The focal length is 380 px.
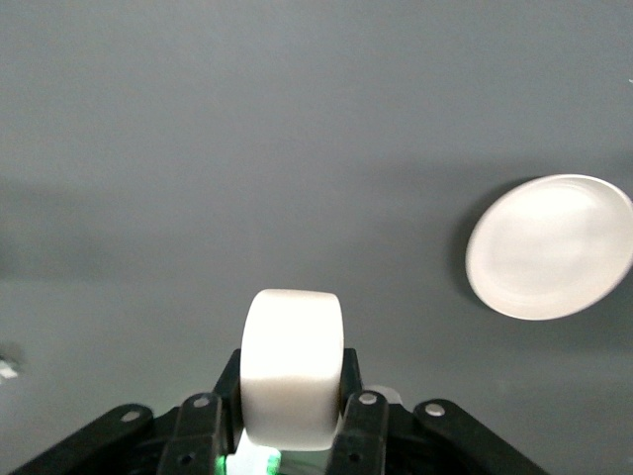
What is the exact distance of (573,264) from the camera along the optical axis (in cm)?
48.4

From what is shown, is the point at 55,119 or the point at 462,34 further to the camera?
the point at 55,119

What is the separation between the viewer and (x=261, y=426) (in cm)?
13.3

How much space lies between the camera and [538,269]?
1.608ft

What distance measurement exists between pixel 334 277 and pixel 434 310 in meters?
0.148

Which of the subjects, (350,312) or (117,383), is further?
(117,383)

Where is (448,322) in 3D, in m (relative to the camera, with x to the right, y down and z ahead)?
(0.182, 0.113, 0.540)

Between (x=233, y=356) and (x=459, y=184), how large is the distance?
1.257 ft

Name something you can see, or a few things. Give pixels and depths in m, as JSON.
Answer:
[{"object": "small smooth white bun", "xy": [294, 365], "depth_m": 0.131}]

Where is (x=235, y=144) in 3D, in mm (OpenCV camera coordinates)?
(-99, -114, 452)

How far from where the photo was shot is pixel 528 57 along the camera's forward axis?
396 millimetres

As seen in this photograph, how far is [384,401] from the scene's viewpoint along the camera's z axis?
0.382 ft

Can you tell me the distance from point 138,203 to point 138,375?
30.2cm

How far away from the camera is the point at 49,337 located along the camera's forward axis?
59.6 centimetres

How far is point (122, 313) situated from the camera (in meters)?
0.567

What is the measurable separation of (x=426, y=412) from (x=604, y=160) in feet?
1.515

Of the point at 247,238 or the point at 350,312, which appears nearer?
the point at 247,238

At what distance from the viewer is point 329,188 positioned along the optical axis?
0.468 metres
